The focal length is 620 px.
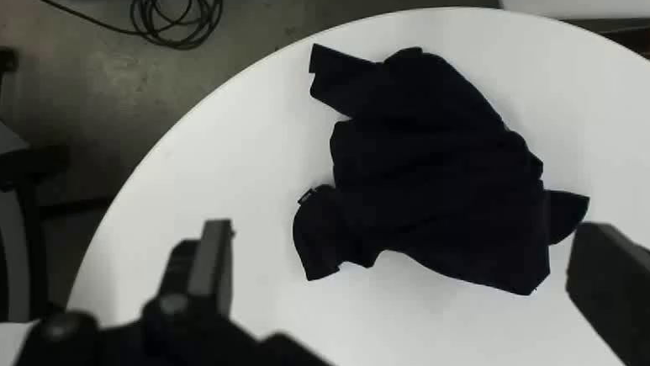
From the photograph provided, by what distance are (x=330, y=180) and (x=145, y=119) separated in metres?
0.903

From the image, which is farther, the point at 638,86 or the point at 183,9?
the point at 183,9

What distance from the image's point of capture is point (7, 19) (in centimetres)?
138.9

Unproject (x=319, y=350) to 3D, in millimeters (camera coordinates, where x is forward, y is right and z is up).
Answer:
(716, -8, -193)

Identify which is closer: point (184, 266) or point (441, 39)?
point (184, 266)

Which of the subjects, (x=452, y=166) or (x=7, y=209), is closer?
(x=452, y=166)

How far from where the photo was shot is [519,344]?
0.755m

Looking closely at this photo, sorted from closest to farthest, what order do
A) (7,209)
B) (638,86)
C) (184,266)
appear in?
1. (184,266)
2. (638,86)
3. (7,209)

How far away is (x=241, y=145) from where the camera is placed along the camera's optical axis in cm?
67.2

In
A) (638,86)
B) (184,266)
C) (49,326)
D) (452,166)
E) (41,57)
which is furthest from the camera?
(41,57)

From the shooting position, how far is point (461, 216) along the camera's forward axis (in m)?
0.612

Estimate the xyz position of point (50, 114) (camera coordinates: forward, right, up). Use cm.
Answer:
(143.0, -65.5, 16.5)

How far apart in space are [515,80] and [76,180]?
1108 millimetres

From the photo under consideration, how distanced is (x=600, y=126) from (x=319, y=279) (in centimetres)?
36.3

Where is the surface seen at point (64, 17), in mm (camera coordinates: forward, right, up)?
(1411, -615, 392)

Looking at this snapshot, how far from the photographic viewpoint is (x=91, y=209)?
4.712 feet

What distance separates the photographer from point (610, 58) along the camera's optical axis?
716mm

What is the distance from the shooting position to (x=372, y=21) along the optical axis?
0.678 m

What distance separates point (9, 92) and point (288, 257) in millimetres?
1045

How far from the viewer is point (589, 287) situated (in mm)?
157

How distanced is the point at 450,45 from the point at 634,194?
10.97 inches

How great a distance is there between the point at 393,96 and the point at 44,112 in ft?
3.543

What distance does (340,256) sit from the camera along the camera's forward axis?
0.673m
